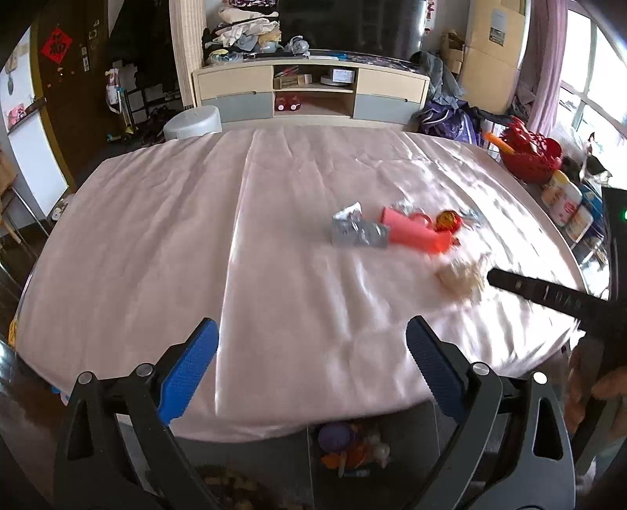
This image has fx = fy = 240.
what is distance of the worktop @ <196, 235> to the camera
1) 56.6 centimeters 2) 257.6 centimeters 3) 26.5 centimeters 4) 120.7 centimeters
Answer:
3
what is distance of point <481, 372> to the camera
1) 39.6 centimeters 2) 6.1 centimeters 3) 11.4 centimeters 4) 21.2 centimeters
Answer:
2
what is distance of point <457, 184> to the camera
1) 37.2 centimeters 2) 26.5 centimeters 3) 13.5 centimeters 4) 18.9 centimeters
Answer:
1
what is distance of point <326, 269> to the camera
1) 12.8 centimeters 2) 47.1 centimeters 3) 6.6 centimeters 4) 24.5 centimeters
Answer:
4
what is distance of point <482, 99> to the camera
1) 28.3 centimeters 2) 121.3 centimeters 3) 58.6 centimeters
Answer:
2
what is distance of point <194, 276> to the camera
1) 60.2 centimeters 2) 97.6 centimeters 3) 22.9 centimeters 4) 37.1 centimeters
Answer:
3
